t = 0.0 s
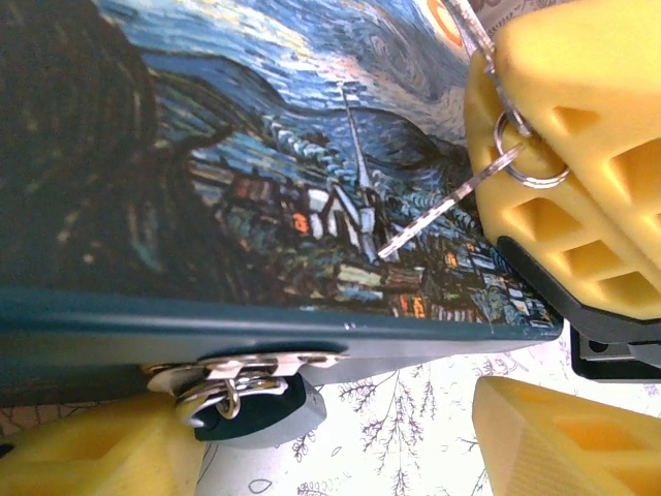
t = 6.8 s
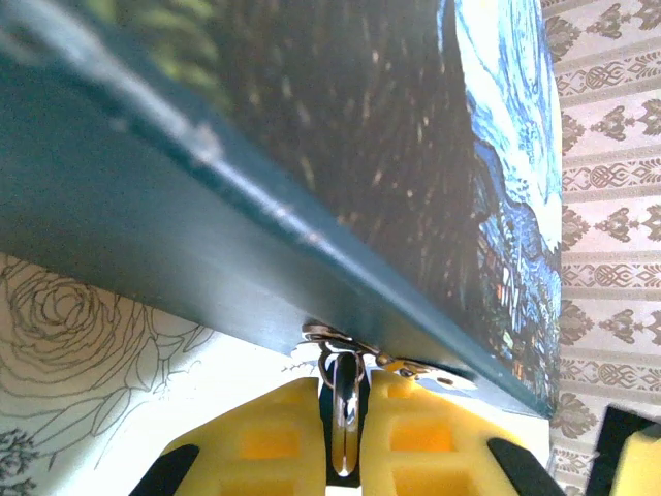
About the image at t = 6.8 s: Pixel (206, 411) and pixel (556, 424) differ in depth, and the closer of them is pixel (206, 411).
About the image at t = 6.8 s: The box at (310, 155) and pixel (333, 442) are 0.06 m apart.
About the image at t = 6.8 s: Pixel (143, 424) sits 0.10 m from the camera.
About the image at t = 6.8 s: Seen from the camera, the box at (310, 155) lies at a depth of 0.04 m.
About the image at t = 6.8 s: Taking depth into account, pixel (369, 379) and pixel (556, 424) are 0.66 m apart.
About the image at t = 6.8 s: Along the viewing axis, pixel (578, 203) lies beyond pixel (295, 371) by 0.44 m.
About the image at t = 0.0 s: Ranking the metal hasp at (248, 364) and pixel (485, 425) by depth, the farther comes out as pixel (485, 425).
